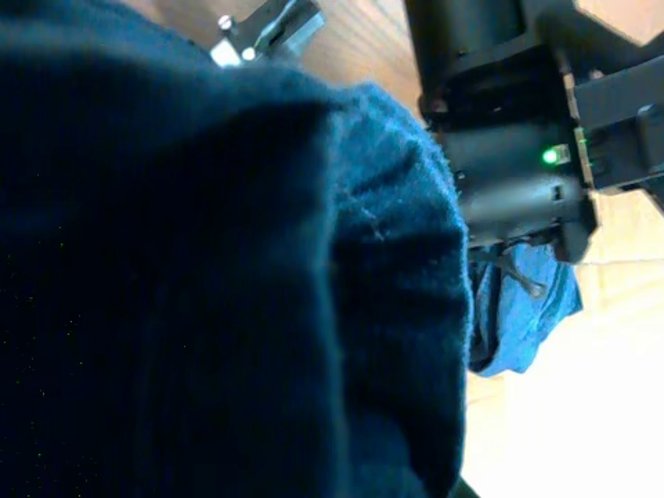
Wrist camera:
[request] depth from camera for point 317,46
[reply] 15.1 in
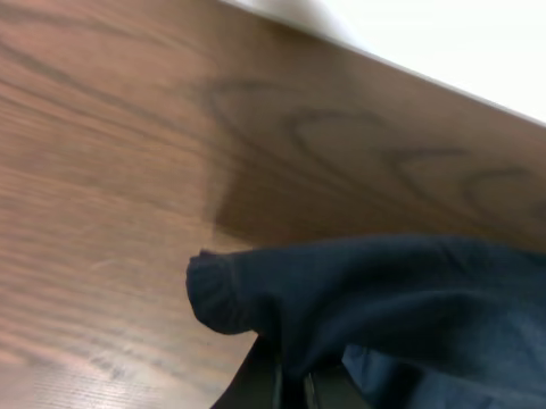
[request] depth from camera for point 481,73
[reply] 14.0 in
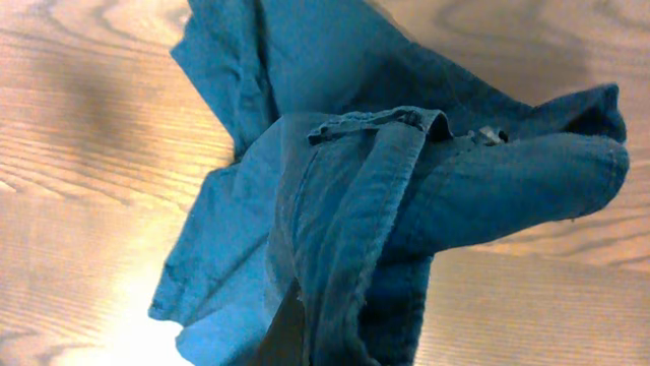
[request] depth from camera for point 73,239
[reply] 17.2 in
